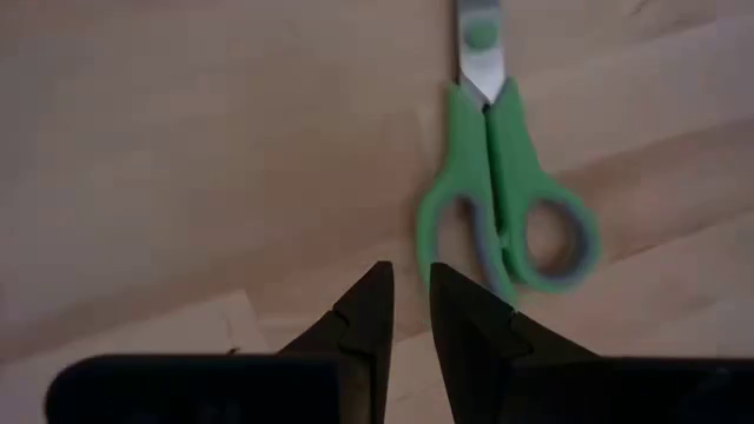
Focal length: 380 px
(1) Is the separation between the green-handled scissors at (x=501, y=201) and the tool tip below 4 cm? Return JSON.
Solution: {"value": false}
